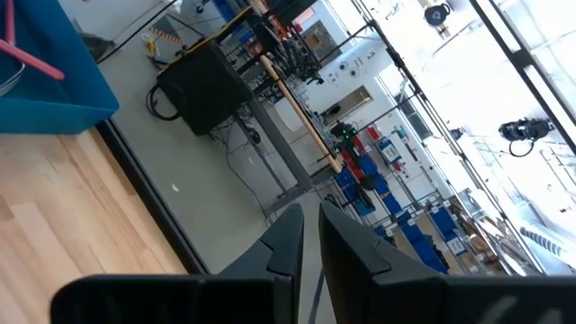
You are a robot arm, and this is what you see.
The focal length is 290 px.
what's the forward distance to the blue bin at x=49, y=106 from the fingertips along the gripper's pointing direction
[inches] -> Around 8.3in.
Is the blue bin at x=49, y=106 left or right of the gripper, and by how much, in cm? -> 26.3cm to the left.
